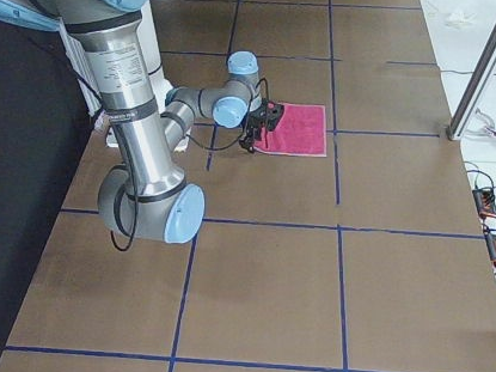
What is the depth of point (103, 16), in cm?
61.5
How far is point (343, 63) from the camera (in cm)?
169.1
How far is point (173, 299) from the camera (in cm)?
111.3
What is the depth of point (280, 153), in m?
1.403
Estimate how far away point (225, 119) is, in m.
1.095
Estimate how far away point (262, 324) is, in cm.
107.2
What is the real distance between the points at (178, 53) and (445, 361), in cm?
142.6
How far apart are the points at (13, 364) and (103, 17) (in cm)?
79.9
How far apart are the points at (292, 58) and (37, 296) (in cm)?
124.2
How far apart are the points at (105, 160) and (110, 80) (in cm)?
73.8
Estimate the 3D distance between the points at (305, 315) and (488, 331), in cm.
43.9
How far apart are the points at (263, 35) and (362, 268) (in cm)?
113.4
